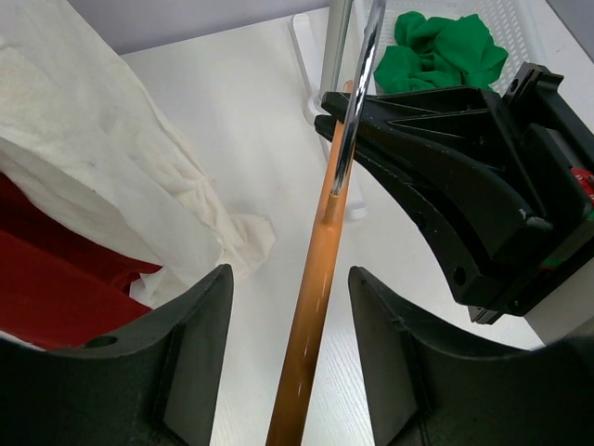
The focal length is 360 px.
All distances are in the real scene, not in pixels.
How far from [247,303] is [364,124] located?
0.350m

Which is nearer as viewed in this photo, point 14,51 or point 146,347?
point 146,347

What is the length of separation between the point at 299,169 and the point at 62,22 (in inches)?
12.77

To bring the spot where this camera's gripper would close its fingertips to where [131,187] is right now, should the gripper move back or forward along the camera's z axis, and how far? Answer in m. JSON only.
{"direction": "forward", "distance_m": 0.027}

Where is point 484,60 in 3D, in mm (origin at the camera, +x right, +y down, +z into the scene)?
(254, -225, 487)

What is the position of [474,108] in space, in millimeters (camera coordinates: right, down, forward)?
(87, -58, 176)

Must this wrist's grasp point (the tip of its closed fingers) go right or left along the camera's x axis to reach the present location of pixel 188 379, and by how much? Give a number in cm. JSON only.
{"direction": "left", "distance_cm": 2.3}

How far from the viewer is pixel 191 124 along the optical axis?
0.551 metres

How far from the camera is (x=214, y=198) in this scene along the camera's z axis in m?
0.484

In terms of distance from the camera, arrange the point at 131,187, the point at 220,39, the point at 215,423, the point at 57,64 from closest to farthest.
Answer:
the point at 131,187
the point at 57,64
the point at 215,423
the point at 220,39

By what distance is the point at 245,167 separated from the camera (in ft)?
1.756

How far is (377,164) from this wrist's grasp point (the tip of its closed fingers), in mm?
67

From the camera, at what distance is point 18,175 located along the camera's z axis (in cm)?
17.4

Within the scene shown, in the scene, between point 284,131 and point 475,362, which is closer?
point 475,362

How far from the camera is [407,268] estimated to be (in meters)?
0.504

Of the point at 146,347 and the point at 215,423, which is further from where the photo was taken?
the point at 215,423

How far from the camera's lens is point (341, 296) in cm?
48.4

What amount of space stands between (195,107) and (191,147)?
74 mm

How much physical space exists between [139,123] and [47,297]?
0.793 ft

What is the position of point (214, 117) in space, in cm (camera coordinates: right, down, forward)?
(-12.9, -16.8, 55.9)

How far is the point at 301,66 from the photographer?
594mm

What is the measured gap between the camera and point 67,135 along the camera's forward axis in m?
0.136

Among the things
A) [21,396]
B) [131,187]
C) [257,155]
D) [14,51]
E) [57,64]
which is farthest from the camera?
[257,155]

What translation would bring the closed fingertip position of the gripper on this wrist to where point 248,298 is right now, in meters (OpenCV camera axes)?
(-0.064, 0.075, 0.325)

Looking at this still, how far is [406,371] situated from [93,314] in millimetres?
228

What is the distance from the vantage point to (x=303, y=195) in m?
0.528

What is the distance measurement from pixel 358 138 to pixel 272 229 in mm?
325
